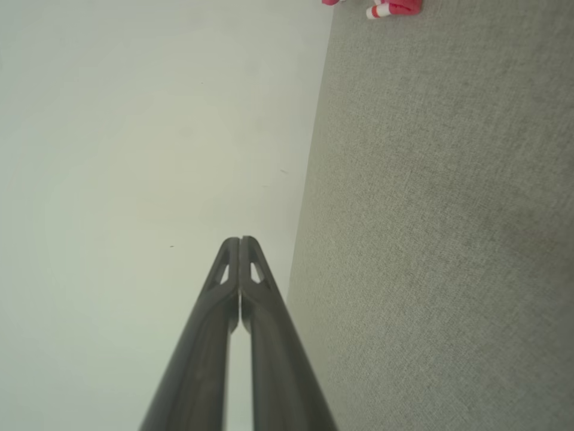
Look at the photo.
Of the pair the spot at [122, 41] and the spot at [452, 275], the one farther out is the spot at [122, 41].
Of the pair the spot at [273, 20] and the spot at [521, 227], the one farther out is the spot at [273, 20].
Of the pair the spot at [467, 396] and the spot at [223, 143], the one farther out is the spot at [223, 143].
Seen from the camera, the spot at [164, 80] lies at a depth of 0.51 m.
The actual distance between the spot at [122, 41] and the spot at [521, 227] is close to 0.58 m.
